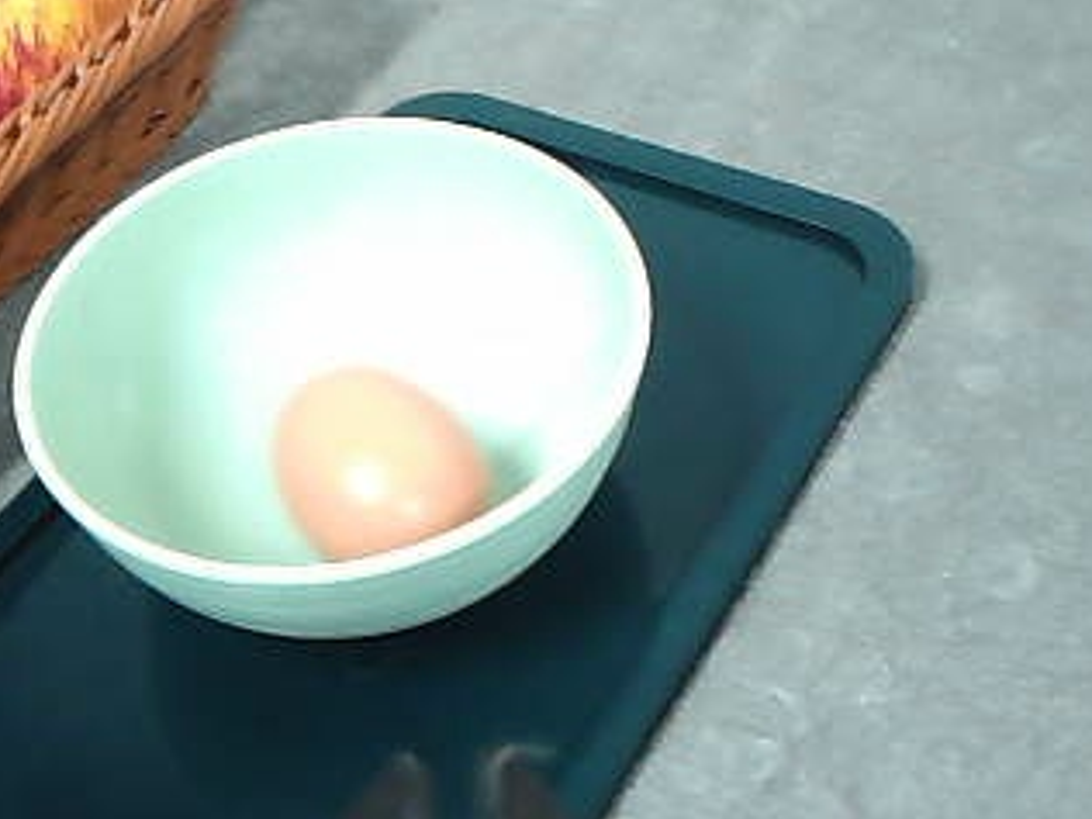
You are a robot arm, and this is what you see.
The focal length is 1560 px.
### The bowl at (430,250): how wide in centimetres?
Approximately 12.7 centimeters

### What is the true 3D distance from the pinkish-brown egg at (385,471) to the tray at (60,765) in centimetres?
Approximately 9.4 centimeters

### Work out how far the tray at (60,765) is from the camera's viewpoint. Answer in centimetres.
Approximately 33.5 centimeters

